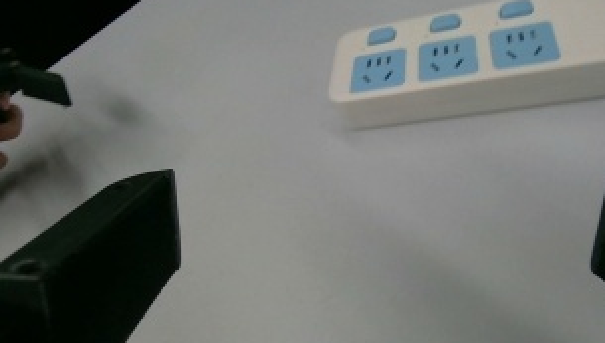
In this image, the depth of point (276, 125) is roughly 31.5 centimeters.
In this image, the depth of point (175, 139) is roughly 35.5 centimeters.
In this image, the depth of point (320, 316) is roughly 22.2 centimeters.
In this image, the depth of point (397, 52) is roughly 26.3 centimeters.
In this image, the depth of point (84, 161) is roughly 39.2 centimeters.
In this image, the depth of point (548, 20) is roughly 23.0 centimeters.
